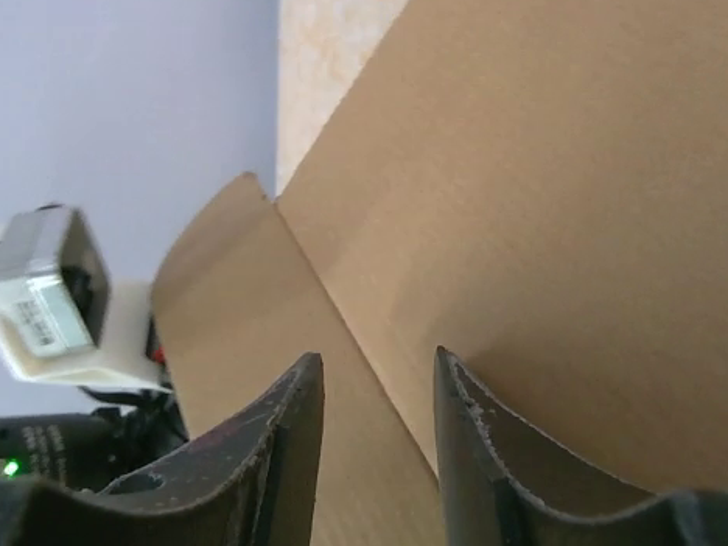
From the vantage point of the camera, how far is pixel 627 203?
0.122 m

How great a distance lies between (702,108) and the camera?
11.4 cm

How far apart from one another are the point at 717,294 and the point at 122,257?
2.207 feet

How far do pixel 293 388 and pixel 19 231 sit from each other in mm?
153

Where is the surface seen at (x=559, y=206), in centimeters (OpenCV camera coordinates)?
(4.3, -1.5, 13.4)

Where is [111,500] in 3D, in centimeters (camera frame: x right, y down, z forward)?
(-2.6, 2.4, 6.4)

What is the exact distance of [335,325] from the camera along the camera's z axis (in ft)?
0.621

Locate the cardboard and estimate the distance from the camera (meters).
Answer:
(644, 136), 0.122 meters

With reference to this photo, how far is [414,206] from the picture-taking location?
170mm

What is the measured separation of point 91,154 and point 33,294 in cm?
46.8

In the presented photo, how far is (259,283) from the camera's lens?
219 millimetres

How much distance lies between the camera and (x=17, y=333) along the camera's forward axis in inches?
8.57

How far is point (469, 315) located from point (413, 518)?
0.165 feet

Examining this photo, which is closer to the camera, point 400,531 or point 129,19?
point 400,531

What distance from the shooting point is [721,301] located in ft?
0.339

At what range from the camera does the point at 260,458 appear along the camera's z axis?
0.277ft

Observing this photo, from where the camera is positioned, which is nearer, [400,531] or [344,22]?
[400,531]

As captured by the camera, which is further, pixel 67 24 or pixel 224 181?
pixel 224 181
